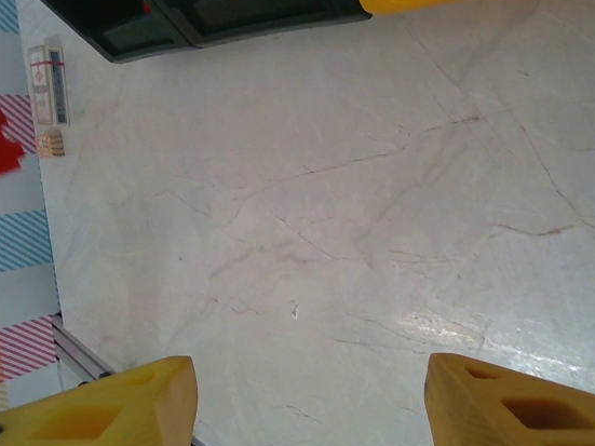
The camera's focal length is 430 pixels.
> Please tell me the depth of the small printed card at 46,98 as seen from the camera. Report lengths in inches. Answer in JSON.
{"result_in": 19.0}
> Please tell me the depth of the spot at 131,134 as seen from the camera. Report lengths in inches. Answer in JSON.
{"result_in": 15.4}
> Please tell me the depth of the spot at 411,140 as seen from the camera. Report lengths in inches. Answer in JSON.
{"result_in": 7.7}
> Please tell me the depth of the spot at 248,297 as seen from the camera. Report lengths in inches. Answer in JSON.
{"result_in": 12.0}
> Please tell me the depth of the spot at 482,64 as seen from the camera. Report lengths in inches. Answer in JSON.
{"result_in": 6.6}
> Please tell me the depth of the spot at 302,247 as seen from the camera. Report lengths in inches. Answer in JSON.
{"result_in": 10.1}
